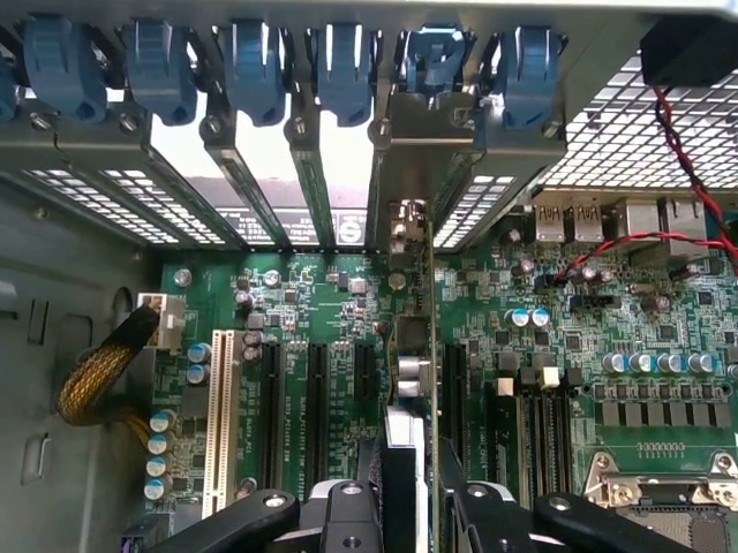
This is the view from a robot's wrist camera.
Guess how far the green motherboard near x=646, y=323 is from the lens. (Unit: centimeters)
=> 22cm.
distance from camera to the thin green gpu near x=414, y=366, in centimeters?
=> 15cm.
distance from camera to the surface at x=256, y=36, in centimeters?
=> 9cm.
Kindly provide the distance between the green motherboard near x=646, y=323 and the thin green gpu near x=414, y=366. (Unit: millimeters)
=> 136mm.
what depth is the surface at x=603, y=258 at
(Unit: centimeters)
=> 22cm.
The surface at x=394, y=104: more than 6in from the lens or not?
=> Nope.
